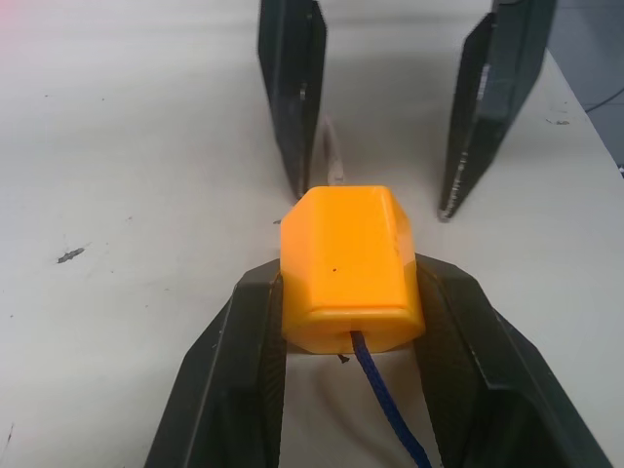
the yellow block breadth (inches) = 1.2
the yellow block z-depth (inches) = 3.1
